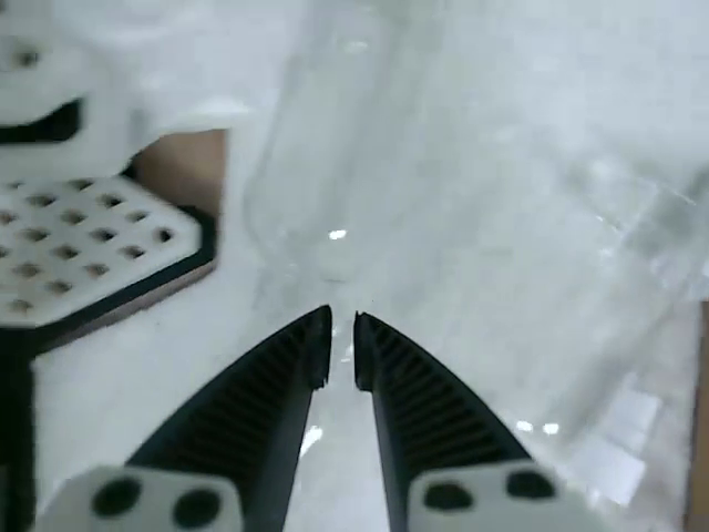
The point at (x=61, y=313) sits 6 inches from the camera.
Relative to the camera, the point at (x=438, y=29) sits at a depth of 7 inches.
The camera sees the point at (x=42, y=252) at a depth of 6 inches.
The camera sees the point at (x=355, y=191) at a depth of 7 inches.
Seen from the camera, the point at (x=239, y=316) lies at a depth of 7 inches.
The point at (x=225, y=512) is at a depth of 3 inches.
